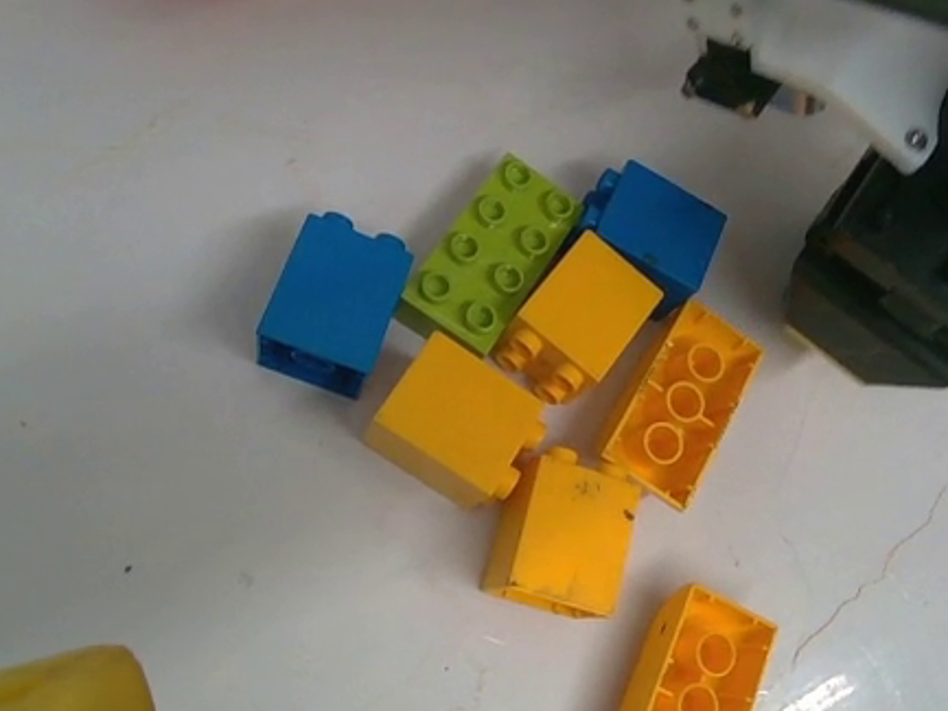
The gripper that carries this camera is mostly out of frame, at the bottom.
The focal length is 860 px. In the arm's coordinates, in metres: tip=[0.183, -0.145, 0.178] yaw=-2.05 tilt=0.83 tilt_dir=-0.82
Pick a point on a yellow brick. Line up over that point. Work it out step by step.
Yellow brick: pixel (590, 309)
Going straight down, the gripper lands at: (378, 672)
Gap right in the picture: about 0.053 m
Gap up in the picture: about 0.103 m
Picture right, in the arm's axes = (cos(yaw), sin(yaw)) = (cos(-2.05), sin(-2.05)) = (-0.461, -0.887)
Picture up, in the arm's axes = (-sin(yaw), cos(yaw)) = (0.887, -0.461)
Move = gap right * picture right + gap up * picture up = 0.053 * (-0.461, -0.887) + 0.103 * (0.887, -0.461) = (0.067, -0.094) m
Target = tip + move = (0.183, -0.145) + (0.067, -0.094) = (0.250, -0.239) m
Length of the move = sqrt(0.067^2 + (-0.094)^2) = 0.115 m
Lined up before moving (within 0.02 m)? 0.115 >= 0.02, so no
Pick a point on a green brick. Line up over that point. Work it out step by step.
Green brick: pixel (502, 243)
Going straight down, the gripper lands at: (378, 672)
Gap right in the picture: about 0.028 m
Gap up in the picture: about 0.127 m
Picture right, in the arm's axes = (cos(yaw), sin(yaw)) = (cos(-2.05), sin(-2.05)) = (-0.461, -0.887)
Picture up, in the arm's axes = (-sin(yaw), cos(yaw)) = (0.887, -0.461)
Move = gap right * picture right + gap up * picture up = 0.028 * (-0.461, -0.887) + 0.127 * (0.887, -0.461) = (0.100, -0.083) m
Target = tip + move = (0.183, -0.145) + (0.100, -0.083) = (0.283, -0.228) m
Length of the move = sqrt(0.100^2 + (-0.083)^2) = 0.130 m
Lined up before moving (within 0.02 m)? 0.130 >= 0.02, so no
